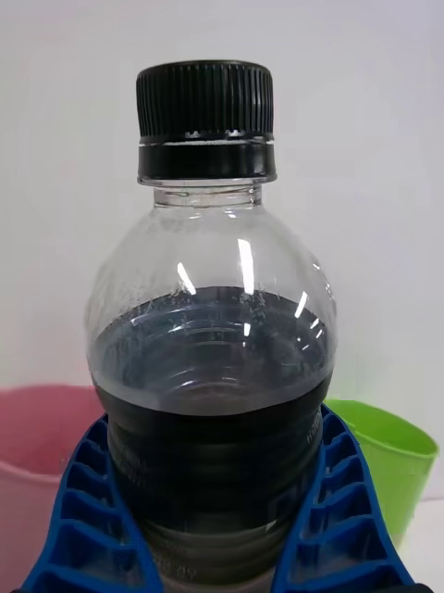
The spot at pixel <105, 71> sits 38.2 cm from the camera.
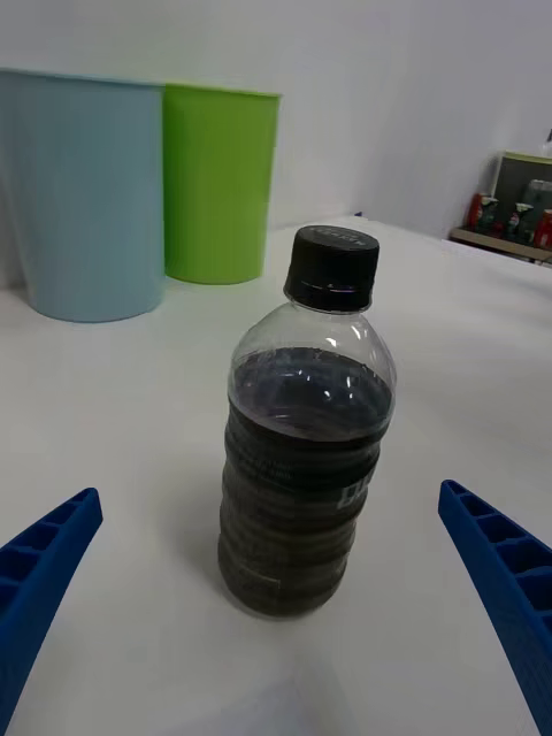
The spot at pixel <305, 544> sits 19.4 cm from the camera.
